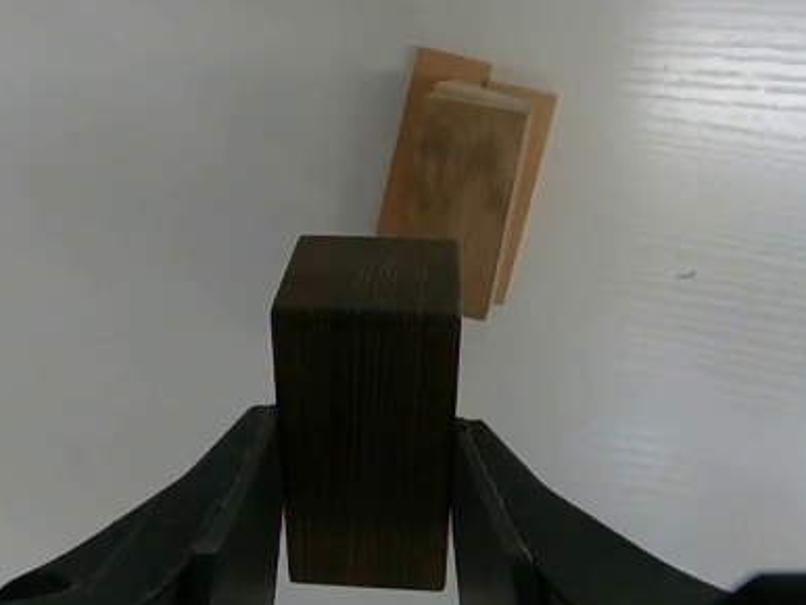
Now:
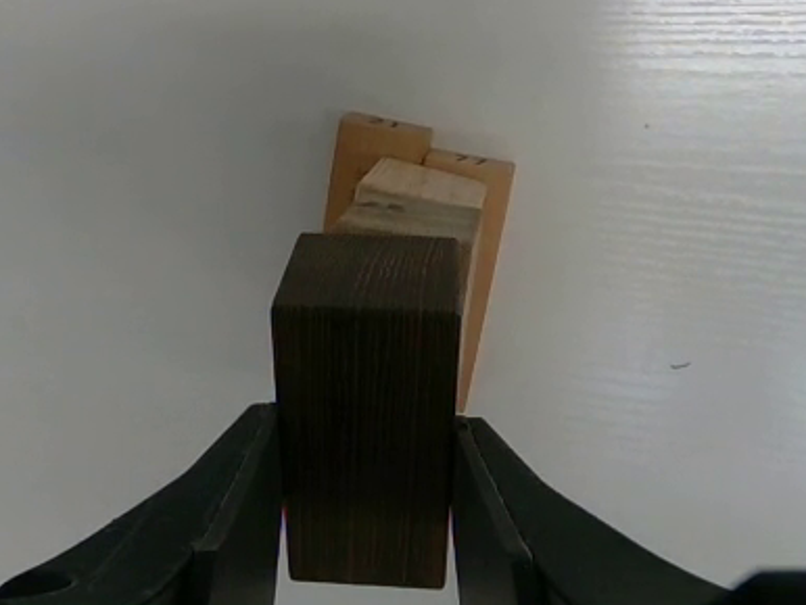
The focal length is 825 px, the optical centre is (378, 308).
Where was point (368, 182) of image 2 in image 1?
[435, 95]
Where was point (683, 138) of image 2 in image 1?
[695, 79]
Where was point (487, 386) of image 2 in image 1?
[522, 290]
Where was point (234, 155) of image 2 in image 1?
[326, 83]
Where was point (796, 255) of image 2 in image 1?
[785, 181]
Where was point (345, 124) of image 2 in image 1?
[421, 55]
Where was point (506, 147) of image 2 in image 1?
[552, 81]
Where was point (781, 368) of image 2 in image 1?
[771, 280]
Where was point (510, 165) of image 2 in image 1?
[554, 96]
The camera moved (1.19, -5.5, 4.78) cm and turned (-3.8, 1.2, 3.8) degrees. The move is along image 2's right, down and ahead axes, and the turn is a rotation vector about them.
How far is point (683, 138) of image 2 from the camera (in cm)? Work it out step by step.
Same point in image 1: (695, 79)
Lens distortion: small
Without the rotation = (695, 79) rotated by (3.8, -1.2, -3.8) degrees = (664, 0)
Parallax in y = 0 - 138 = -138 px
Pixels from centre = 0 - 308 = -308 px
Depth = (focal length * move down - pixels from centre * move ahead) / parallax = (825 * (-5.5) - (-308) * 4.78) / (-138) = (-4537.5 - (-1472.24)) / (-138) = -3065.26 / (-138) = 22.2 cm
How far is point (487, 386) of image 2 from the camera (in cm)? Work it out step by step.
Same point in image 1: (522, 290)
Lens distortion: small
Without the rotation = (522, 290) rotated by (3.8, -1.2, -3.8) degrees = (501, 226)
Parallax in y = 226 - 386 = -160 px
Pixels from centre = 226 - 308 = -82 px
Depth = (focal length * move down - pixels from centre * move ahead) / parallax = (825 * (-5.5) - (-82) * 4.78) / (-160) = (-4537.5 - (-391.96)) / (-160) = -4145.54 / (-160) = 25.9 cm
